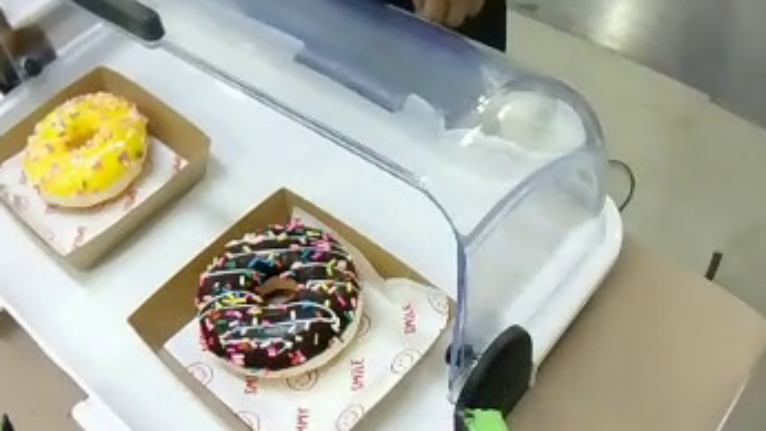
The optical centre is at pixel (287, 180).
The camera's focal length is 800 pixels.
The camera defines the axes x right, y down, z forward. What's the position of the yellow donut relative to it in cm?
(-13.9, -2.0, 54.6)
